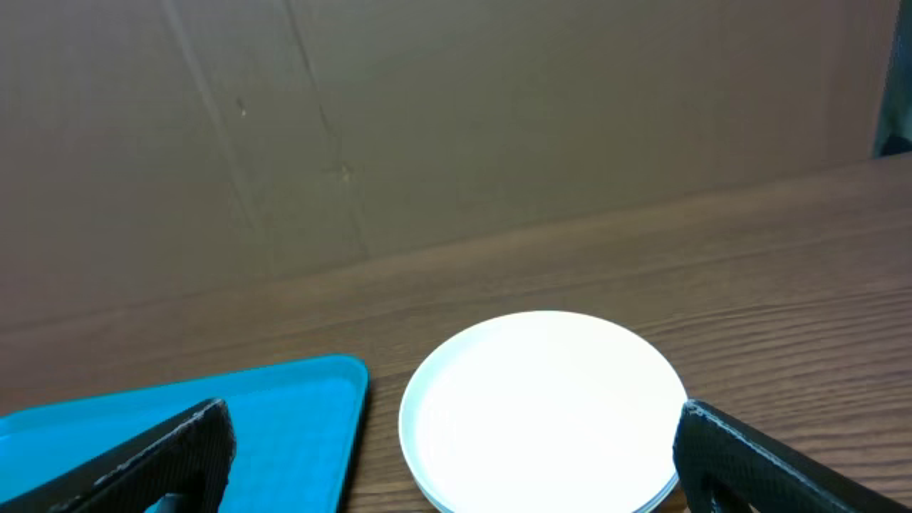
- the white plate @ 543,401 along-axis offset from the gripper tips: 189mm
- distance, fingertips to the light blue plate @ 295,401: 352mm
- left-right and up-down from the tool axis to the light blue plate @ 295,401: 139mm to the left and 214mm down
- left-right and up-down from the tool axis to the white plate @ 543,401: 65mm to the right and 164mm down
